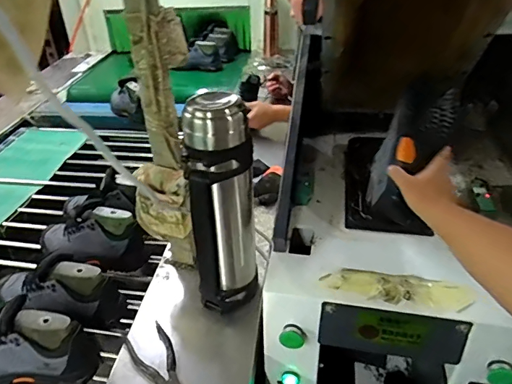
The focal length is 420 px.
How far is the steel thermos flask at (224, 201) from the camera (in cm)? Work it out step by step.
Opposite edges: (216, 91), (224, 312)
True span ≈ 38.0 cm
Span in the image = √((224 - 216)² + (312 - 91)²) = 221 px
Depth = focal length · true span / span in the image = 420 · 38.0 / 221 = 72.2 cm
